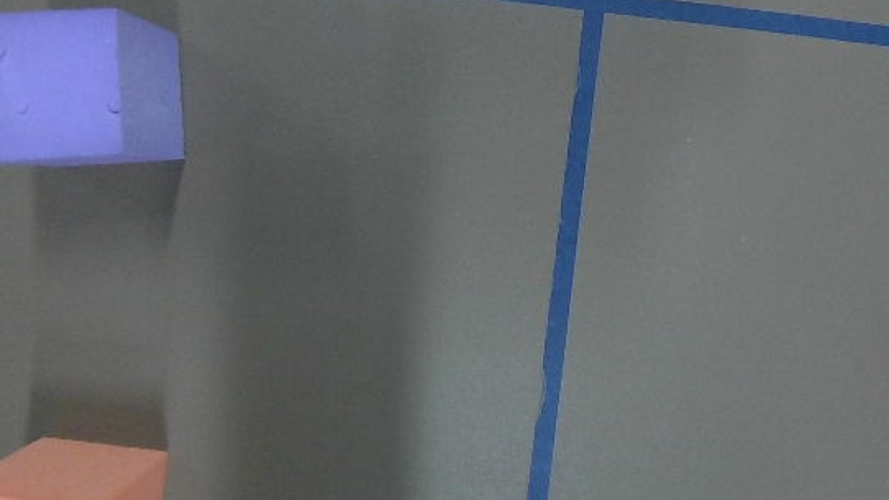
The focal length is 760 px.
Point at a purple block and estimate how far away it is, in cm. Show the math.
Pixel: (89, 77)
Edge pixels: (91, 9), (91, 163)
Size in pixels = 163 - 9 = 154 px
Actual size: about 6.2 cm
Depth = focal length * actual size / size in pixels = 760 * 6.2 / 154 = 30.6 cm
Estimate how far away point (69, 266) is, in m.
0.361
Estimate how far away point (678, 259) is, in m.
0.370
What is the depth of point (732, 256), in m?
0.371
